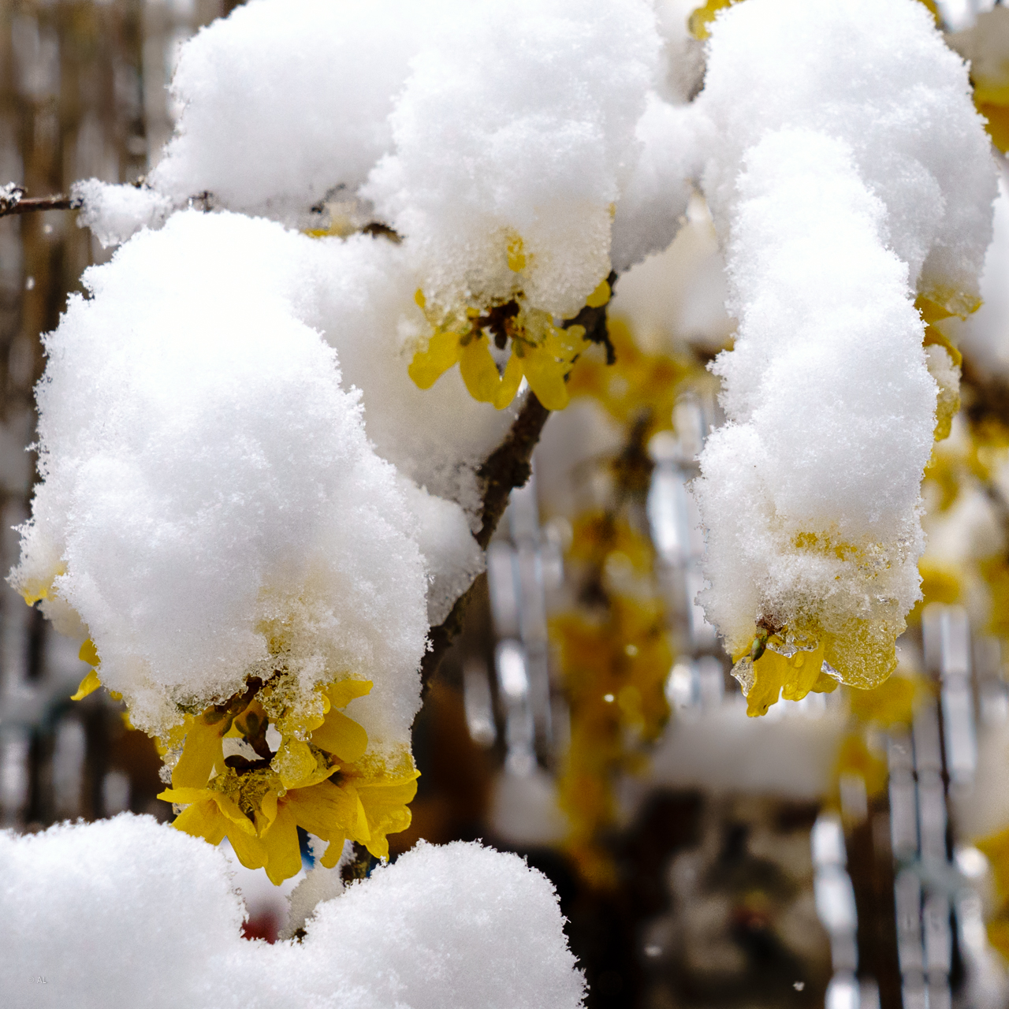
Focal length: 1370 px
Q1. Edge to edge, how wide is the white snow crust at (231, 478), in millimetres? Reply in plain English.
A1. It's about 74 millimetres across.

Q2. How far into the scene is the white snow crust at (231, 478), counting from the camera, in millimetres? Reply in plain English.
A2. Roughly 217 millimetres.

Q3. width of the yellow petal at (215, 798), in millimetres? Reply in plain English.
A3. About 7 millimetres, judging by the image.

Q4. Kindly provide the distance between the yellow petal at (215, 798) and the white snow crust at (231, 478). Report lengths in millimetres. Reply in plain English.
A4. 55 millimetres or so.

